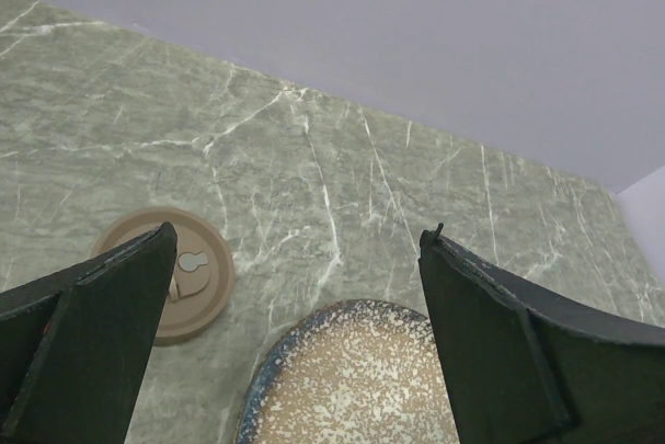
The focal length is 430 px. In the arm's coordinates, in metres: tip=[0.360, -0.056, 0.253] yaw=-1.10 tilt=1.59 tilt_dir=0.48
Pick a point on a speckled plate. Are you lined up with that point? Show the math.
Speckled plate: at (352, 376)
Going straight down, the gripper lands at: (165, 401)
Gap right in the picture: about 0.152 m
Gap up in the picture: about 0.037 m
Picture right, in the arm's axes = (cos(yaw), sin(yaw)) = (cos(-1.10), sin(-1.10)) = (0.454, -0.891)
Picture up, in the arm's axes = (-sin(yaw), cos(yaw)) = (0.891, 0.454)
Move = gap right * picture right + gap up * picture up = 0.152 * (0.454, -0.891) + 0.037 * (0.891, 0.454) = (0.102, -0.119) m
Goal = tip + move = (0.360, -0.056) + (0.102, -0.119) = (0.462, -0.175) m
Length of the move = sqrt(0.102^2 + (-0.119)^2) = 0.157 m
Lined up (within 0.02 m)? 0.157 >= 0.02, so no
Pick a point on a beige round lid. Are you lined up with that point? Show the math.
Beige round lid: at (203, 280)
Going straight down, the gripper lands at: (165, 401)
Gap right in the picture: about 0.006 m
Gap up in the picture: about 0.091 m
Picture right, in the arm's axes = (cos(yaw), sin(yaw)) = (cos(-1.10), sin(-1.10)) = (0.454, -0.891)
Picture up, in the arm's axes = (-sin(yaw), cos(yaw)) = (0.891, 0.454)
Move = gap right * picture right + gap up * picture up = 0.006 * (0.454, -0.891) + 0.091 * (0.891, 0.454) = (0.084, 0.036) m
Goal = tip + move = (0.360, -0.056) + (0.084, 0.036) = (0.444, -0.020) m
Length of the move = sqrt(0.084^2 + 0.036^2) = 0.091 m
Lined up (within 0.02 m)? 0.091 >= 0.02, so no
